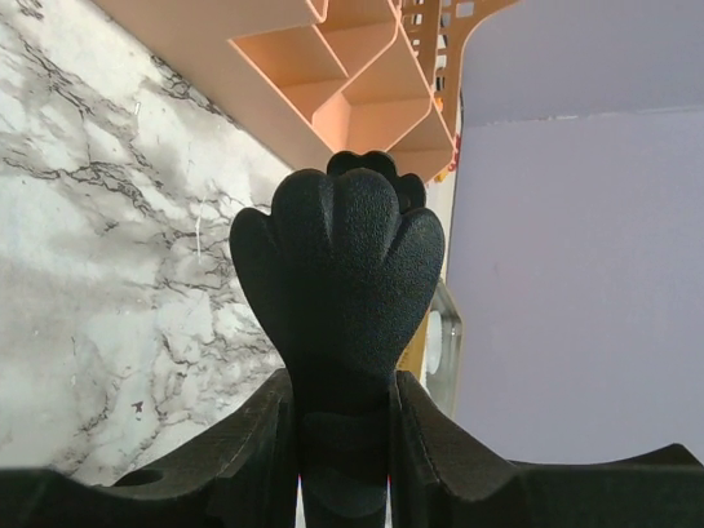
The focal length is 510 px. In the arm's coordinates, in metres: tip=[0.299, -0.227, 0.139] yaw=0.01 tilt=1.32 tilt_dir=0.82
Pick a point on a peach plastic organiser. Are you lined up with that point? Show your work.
Peach plastic organiser: pixel (320, 78)
Spot straight below the gripper: (41, 353)
Offset right in the image ≈ 0.139 m
Offset up in the image ≈ 0.142 m
Image right, in the arm's axes = (cos(yaw), sin(yaw)) = (cos(0.01), sin(0.01)) = (1.000, 0.010)
Image up, in the arm's axes = (-sin(yaw), cos(yaw)) = (-0.010, 1.000)
Move = offset right × image right + offset up × image up = 0.139 × (1.000, 0.010) + 0.142 × (-0.010, 1.000) = (0.138, 0.143) m
Target = tip + move = (0.299, -0.227) + (0.138, 0.143) = (0.437, -0.084) m
Length of the move = √(0.138² + 0.143²) = 0.199 m
Lined up (within 0.02 m)? 0.199 ≥ 0.02, so no
